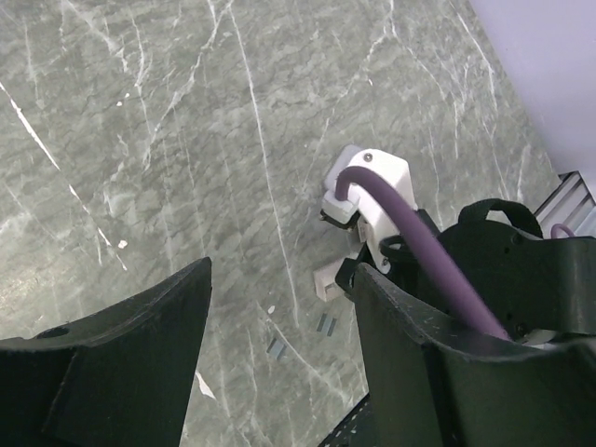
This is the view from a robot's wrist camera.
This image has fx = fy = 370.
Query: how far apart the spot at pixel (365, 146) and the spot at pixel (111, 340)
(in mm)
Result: 383
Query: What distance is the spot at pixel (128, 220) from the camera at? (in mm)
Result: 302
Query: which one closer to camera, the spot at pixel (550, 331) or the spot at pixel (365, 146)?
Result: spot at pixel (550, 331)
